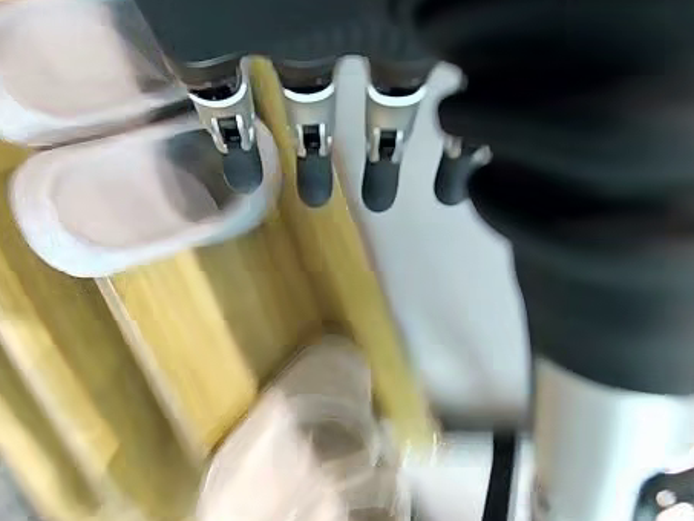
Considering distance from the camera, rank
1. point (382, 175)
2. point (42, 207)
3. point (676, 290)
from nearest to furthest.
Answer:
point (676, 290)
point (382, 175)
point (42, 207)

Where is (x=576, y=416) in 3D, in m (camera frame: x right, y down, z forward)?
(0.048, 0.033, 0.095)

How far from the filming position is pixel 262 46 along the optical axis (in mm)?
79

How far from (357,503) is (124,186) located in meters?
0.33

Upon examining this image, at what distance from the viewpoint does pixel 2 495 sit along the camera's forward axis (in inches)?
23.75

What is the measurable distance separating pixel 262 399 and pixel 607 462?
1.090 ft

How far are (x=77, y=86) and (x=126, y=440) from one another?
0.33m

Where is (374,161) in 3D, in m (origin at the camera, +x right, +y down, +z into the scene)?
(0.009, -0.032, 0.153)

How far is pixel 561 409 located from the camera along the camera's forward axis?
0.319 feet

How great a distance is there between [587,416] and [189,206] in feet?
1.04

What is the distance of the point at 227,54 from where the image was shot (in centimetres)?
8.0

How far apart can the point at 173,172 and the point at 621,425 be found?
0.33 m

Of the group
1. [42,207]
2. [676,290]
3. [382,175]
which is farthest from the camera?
[42,207]

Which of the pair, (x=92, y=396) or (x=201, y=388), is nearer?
(x=201, y=388)

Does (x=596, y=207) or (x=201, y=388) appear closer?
(x=596, y=207)

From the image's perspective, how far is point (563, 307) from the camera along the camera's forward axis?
7.2cm

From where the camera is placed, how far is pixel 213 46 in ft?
0.25

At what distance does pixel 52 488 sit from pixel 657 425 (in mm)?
667

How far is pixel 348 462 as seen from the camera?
42.4 centimetres

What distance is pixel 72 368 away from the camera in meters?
0.44

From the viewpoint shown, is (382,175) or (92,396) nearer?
(382,175)

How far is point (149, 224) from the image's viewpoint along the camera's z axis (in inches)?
12.96

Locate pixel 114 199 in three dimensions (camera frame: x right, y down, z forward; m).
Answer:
(-0.147, -0.038, 0.314)
